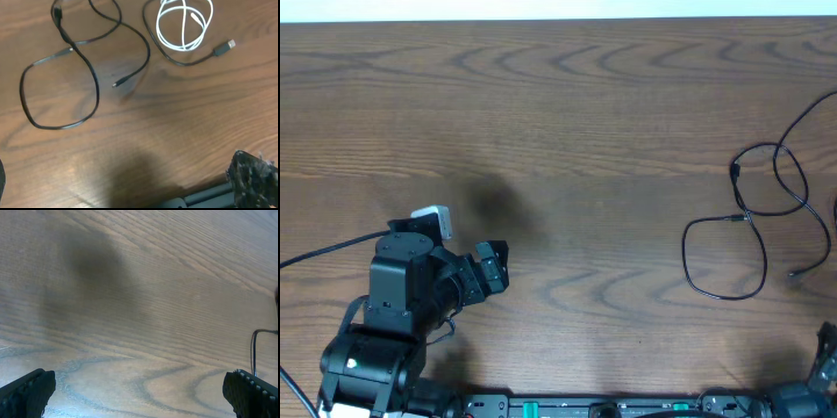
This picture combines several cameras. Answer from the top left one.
What's the planar correction from the current tool axis to the base rail at (197, 204)? Roughly is fine. Reply in plain English.
Answer: It needs 5 in right and 8 in down.
How far to the side of the end effector does the white coil at (186, 19) lie? Roughly is fine. Reply in plain English.
Answer: Maybe 6 in right.
Looking at this photo, what's the depth of the base rail at (197, 204)? Roughly is fine. Reply in plain English.
Answer: 13 in or so.
